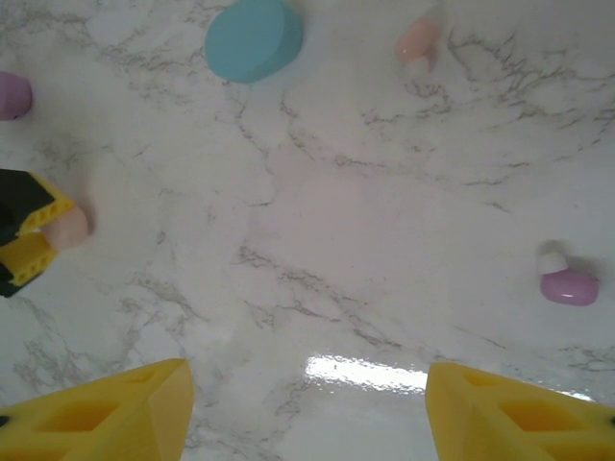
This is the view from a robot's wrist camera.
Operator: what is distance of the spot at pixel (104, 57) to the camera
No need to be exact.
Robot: ~32 centimeters
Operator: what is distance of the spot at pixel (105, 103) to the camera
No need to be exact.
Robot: ~32 centimeters
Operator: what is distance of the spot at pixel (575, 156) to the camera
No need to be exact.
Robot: ~17 centimeters
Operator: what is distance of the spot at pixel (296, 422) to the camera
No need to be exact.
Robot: ~26 centimeters
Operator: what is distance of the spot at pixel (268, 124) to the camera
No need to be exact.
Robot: ~24 centimeters
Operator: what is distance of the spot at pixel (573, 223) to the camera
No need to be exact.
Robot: ~17 centimeters
